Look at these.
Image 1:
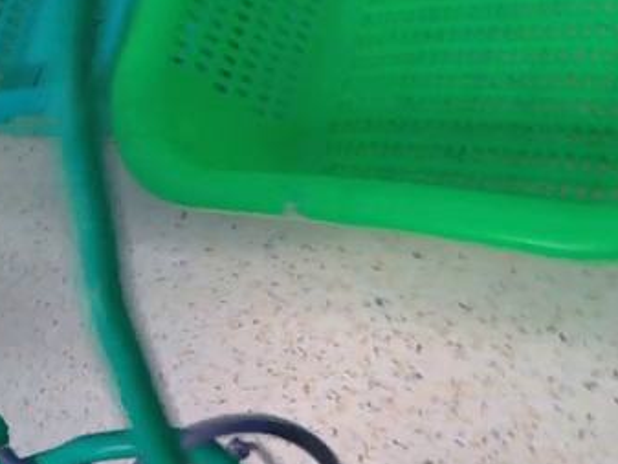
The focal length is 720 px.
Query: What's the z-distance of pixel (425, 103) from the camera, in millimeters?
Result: About 334 millimetres
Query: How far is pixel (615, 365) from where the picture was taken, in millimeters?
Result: About 257 millimetres
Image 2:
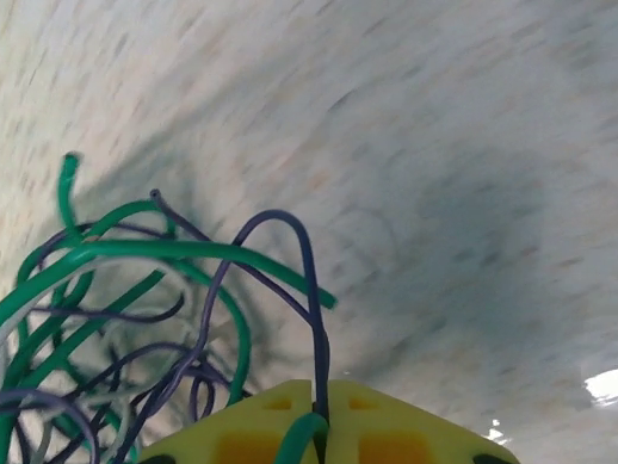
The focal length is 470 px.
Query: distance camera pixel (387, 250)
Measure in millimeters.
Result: About 111 millimetres
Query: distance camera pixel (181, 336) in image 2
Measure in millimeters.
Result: About 132 millimetres
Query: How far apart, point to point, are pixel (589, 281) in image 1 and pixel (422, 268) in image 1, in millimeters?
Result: About 71 millimetres
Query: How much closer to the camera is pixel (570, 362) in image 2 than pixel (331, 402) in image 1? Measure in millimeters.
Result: 213 millimetres
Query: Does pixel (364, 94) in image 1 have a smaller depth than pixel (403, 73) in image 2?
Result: Nope
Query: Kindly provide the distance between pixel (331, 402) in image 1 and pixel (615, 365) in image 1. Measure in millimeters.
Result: About 120 millimetres
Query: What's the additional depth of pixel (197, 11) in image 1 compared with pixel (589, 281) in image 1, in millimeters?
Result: About 48 millimetres
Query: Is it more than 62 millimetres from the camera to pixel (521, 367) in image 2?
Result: Yep
